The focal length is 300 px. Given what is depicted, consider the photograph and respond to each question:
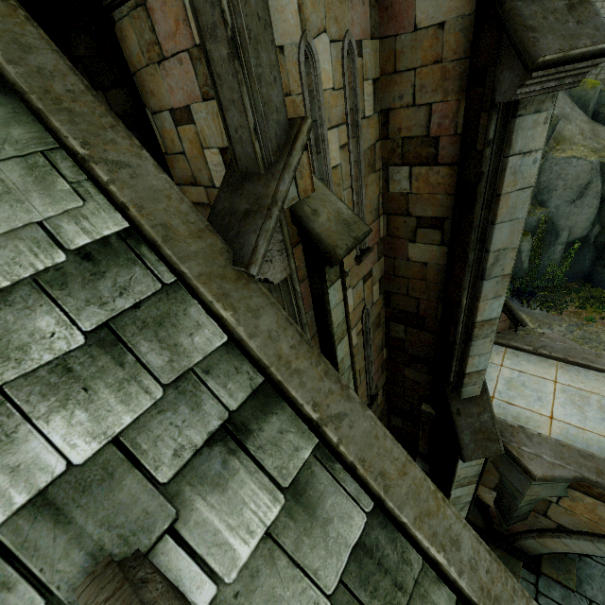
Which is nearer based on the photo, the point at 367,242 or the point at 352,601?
the point at 352,601

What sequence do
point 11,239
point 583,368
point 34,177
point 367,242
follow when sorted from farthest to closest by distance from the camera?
point 583,368 → point 367,242 → point 34,177 → point 11,239

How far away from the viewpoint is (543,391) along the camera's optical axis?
8258 millimetres

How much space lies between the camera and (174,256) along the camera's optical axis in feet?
8.89

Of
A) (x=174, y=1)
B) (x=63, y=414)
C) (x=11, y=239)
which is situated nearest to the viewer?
(x=63, y=414)

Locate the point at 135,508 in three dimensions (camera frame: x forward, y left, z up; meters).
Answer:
(2.06, 1.14, -1.40)

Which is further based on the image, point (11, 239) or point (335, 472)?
point (335, 472)

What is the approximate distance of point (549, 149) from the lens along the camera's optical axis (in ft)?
71.4

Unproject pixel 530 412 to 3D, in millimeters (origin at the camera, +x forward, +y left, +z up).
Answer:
(7852, -5925, -2858)

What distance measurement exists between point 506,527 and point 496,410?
3.38 m

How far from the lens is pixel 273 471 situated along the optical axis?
8.51ft

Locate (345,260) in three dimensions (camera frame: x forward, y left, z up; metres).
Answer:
(5.18, -0.74, 0.72)

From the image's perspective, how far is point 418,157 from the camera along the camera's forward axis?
198 inches

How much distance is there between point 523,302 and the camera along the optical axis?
65.2 feet

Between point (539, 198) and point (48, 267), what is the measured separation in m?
24.4

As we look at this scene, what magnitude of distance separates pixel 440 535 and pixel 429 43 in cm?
602

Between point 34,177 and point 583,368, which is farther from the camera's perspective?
point 583,368

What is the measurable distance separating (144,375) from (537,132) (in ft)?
17.2

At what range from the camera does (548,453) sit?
680cm

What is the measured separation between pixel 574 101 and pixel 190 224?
32.7 m

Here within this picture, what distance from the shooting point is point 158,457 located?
7.30 ft

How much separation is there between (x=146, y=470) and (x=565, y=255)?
25.6 metres

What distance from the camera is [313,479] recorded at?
2.75m
